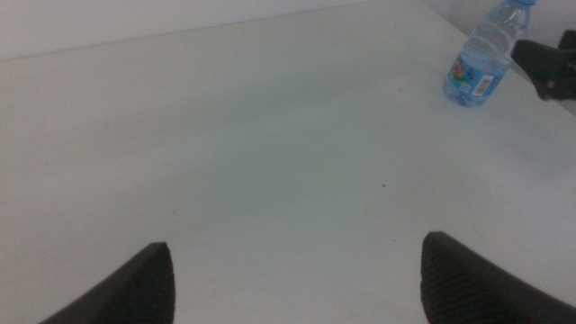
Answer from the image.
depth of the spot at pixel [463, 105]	58.7cm
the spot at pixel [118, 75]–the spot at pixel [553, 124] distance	62.6cm
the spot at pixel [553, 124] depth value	61.0cm
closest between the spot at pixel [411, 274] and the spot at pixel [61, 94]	The spot at pixel [411, 274]
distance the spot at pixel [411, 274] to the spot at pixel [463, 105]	30.0cm
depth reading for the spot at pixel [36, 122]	46.7cm
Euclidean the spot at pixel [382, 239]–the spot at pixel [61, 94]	41.5cm
